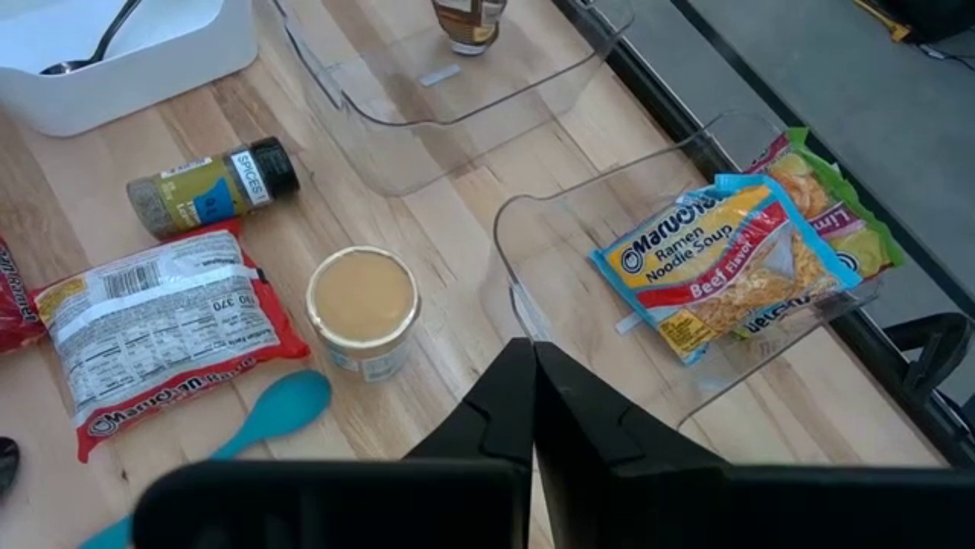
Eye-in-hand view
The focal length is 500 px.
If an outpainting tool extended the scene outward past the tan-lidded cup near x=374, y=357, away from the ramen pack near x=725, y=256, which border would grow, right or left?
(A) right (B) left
(B) left
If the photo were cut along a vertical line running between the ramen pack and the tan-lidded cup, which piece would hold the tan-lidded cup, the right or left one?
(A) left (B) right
(A) left
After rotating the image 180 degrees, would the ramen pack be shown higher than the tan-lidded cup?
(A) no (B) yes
(A) no
